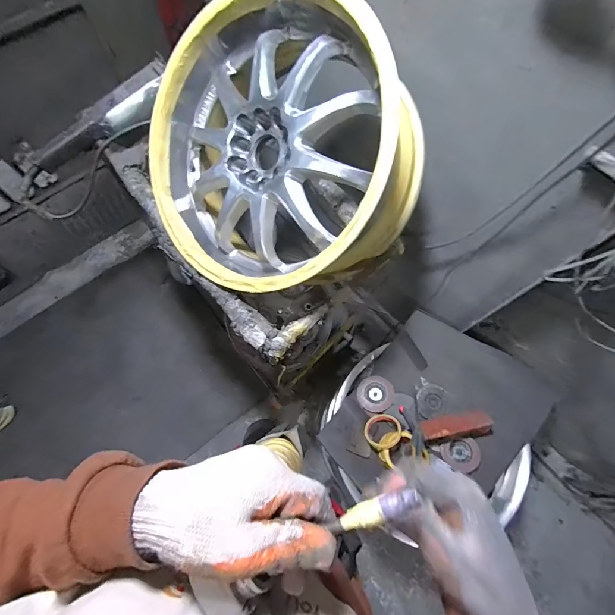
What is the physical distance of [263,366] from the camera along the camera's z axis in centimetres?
119.0

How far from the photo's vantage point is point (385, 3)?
23.44 inches

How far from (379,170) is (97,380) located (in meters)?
1.273

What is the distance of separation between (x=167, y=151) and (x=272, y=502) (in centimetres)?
65.5

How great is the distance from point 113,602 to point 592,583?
58.62 inches

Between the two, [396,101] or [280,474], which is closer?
[280,474]

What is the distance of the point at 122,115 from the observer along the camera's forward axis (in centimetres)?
71.3

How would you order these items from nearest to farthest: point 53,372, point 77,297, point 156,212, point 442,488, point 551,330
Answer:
point 442,488, point 156,212, point 551,330, point 53,372, point 77,297

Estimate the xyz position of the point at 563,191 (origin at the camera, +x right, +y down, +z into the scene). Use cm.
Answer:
(42.9, -19.4, 56.3)

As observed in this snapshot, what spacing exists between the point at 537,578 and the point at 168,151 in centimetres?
166.5

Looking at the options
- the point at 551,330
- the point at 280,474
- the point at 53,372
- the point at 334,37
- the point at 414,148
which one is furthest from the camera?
the point at 53,372

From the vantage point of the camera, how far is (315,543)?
214mm

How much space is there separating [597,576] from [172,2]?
2.484m

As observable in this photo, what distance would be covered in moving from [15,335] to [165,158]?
1094mm

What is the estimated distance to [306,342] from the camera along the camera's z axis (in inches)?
39.42

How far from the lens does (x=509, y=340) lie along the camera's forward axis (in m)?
0.934

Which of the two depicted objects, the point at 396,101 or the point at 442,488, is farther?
the point at 396,101

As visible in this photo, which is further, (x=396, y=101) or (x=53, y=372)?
(x=53, y=372)

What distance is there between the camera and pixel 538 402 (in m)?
0.855

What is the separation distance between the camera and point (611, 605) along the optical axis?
103.4 cm

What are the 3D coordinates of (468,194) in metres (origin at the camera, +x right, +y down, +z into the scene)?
(0.346, -0.241, 0.719)

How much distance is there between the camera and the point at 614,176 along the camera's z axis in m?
0.479

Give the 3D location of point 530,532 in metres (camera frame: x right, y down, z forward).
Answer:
(0.764, 0.770, 1.152)
